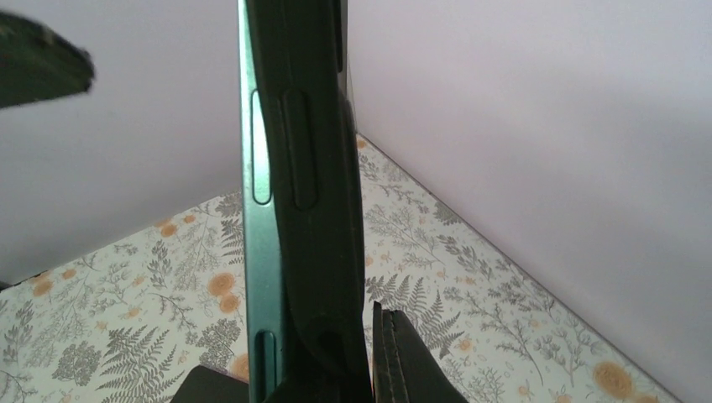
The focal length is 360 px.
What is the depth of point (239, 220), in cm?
64.4
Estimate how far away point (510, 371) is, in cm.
42.3
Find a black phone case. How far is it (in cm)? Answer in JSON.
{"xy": [314, 251], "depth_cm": 5.6}
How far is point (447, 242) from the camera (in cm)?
56.6
